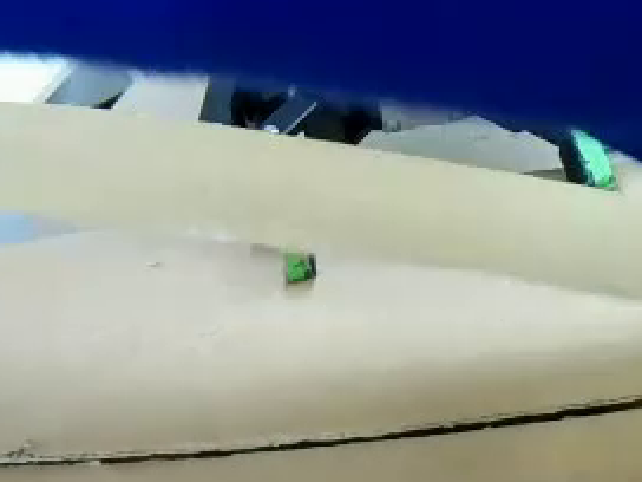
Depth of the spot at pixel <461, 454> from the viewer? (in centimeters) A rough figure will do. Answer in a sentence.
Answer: The distance from the camera to the spot at pixel <461, 454> is 19 centimeters.
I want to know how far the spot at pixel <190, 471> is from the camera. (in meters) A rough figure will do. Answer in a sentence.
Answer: From where the picture was taken, the spot at pixel <190, 471> is about 0.21 meters away.
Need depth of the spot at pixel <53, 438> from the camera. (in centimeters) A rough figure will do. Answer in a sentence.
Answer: From the lens, the spot at pixel <53, 438> is about 23 centimeters away.
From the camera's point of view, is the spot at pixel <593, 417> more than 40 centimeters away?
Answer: no
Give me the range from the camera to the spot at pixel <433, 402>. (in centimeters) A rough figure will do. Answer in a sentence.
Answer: The camera sees the spot at pixel <433, 402> at a depth of 21 centimeters.
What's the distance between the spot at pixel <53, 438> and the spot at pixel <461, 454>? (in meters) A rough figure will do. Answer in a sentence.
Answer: The vector from the spot at pixel <53, 438> to the spot at pixel <461, 454> has a length of 0.11 meters.
